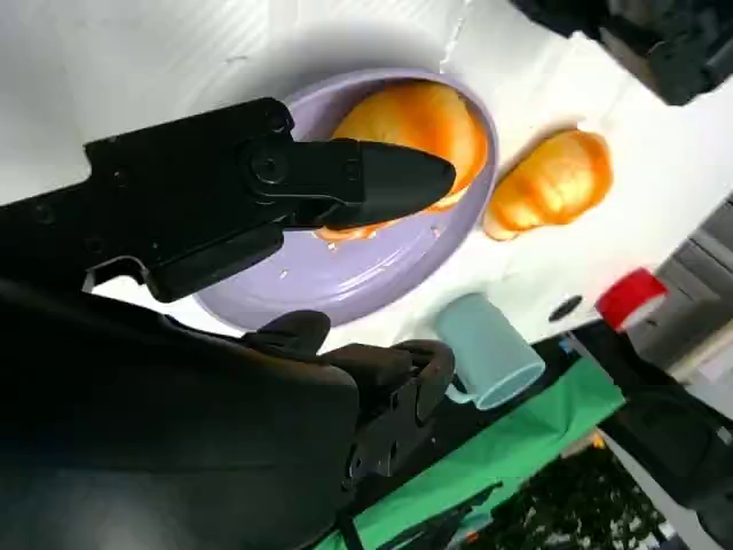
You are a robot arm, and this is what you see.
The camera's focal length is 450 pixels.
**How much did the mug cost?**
The photo doesn't show the mug's price, so I can't tell.

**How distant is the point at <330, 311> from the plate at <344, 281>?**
25 mm

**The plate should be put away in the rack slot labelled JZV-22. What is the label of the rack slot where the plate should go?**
The plate should go in the rack slot labelled JZV-22.

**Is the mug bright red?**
No, the mug is a pale blue-green.

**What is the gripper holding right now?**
It doesn't appear to be holding anything, as there is nothing visible between its open jaws.

